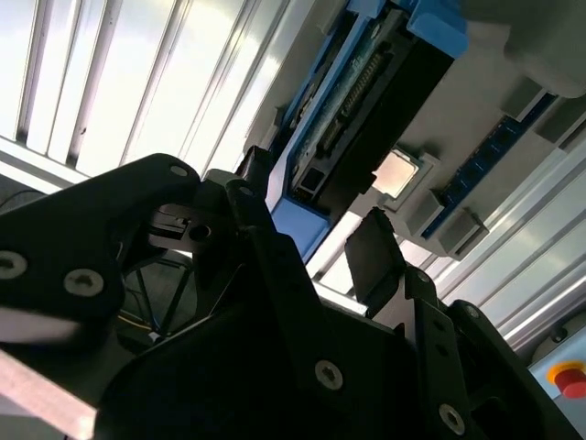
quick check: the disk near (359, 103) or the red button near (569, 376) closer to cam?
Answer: The disk is the nearer one.
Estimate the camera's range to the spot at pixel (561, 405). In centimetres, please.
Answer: Roughly 39.6 cm from the viewpoint.
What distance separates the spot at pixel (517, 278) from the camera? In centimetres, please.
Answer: Somewhere near 35.0 cm.
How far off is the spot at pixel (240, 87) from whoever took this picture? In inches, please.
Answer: It's 10.5 in away.
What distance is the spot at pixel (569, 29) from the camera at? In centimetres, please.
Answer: Looks like 11.0 cm.
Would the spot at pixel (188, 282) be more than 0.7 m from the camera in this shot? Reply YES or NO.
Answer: YES.
